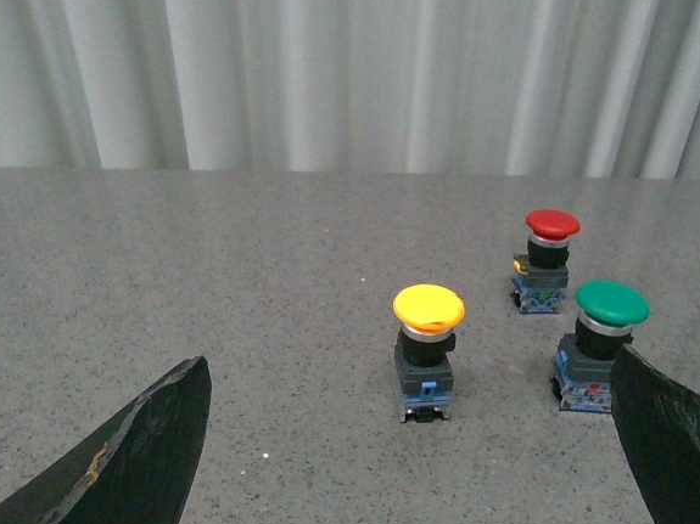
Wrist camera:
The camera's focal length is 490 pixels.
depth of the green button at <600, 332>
263 mm
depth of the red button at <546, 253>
359 mm
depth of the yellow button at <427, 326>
250 mm
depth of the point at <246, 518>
234 mm
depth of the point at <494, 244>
488 mm
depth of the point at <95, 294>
410 mm
